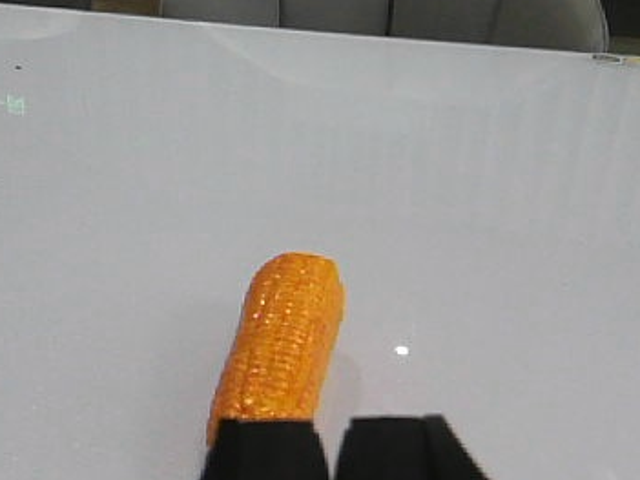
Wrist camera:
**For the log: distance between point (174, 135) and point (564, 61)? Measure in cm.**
roughly 41.1 cm

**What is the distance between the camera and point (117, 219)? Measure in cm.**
roughly 52.4 cm

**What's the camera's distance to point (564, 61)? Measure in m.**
roughly 0.856 m

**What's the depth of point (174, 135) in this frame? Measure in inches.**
roughly 25.2 in

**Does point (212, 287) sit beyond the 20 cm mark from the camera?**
yes

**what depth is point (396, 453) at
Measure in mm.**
roughly 109 mm

